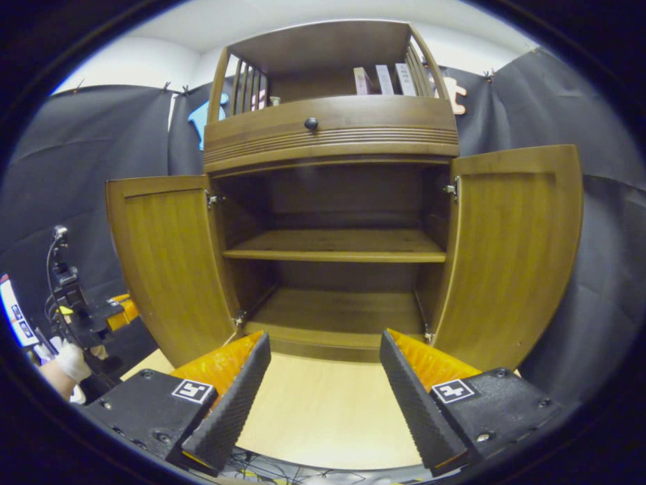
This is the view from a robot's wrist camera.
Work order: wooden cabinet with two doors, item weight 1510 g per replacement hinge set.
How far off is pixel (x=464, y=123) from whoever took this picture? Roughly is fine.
roughly 729 mm
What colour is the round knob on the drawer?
Black
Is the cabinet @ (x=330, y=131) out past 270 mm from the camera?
yep
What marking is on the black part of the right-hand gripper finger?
A black-and-white square marker
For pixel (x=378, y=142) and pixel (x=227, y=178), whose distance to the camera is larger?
pixel (x=227, y=178)
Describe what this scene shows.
A brown wooden cabinet stands with both of its lower doors open, showing empty shelves inside, and a few upright items sit in its open top section. Two gripper fingers reach in from the bottom of the view. Dark cloth hangs behind the cabinet, and a gloved hand and another black and orange device can be seen at the left.
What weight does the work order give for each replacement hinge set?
The work order gives 1510 g for each replacement hinge set.
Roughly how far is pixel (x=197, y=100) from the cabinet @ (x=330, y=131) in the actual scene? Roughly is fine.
roughly 1086 mm
